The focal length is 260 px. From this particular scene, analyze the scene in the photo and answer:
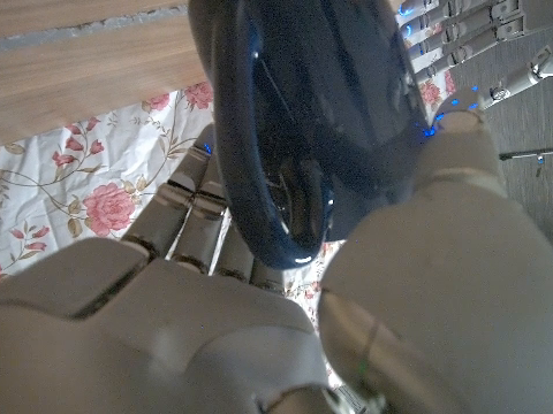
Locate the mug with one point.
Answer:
(307, 115)

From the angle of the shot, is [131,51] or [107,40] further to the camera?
[131,51]

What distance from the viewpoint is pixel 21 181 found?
38.3cm

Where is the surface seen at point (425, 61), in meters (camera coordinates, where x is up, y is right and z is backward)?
(0.183, 0.202, -0.370)

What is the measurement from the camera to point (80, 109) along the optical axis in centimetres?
37.0

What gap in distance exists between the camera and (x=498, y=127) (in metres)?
1.633

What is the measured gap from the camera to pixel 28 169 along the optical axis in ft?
1.271

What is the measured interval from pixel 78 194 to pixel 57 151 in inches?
2.80

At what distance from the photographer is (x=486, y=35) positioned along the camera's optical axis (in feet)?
1.010

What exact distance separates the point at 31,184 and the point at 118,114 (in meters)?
0.170

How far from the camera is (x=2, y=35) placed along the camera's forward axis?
17.8cm

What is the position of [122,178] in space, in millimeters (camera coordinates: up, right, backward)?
(47, -281, -456)

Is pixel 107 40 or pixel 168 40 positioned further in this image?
pixel 168 40

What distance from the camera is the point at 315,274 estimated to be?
657 mm

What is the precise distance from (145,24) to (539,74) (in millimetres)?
402

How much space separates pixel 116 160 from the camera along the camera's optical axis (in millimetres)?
449

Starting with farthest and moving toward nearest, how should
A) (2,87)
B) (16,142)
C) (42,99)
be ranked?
(16,142), (42,99), (2,87)

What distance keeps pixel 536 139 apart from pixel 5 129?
7.176 feet
